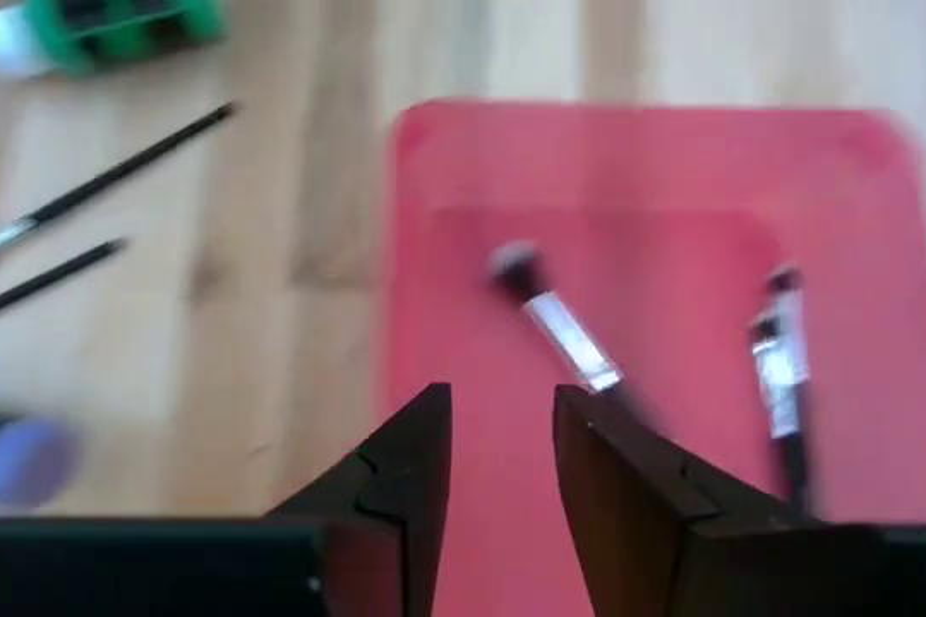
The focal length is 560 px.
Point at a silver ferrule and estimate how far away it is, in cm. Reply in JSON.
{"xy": [597, 371], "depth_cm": 22.6}
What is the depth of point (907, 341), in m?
0.193
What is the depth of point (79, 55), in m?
0.245
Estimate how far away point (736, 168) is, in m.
0.226
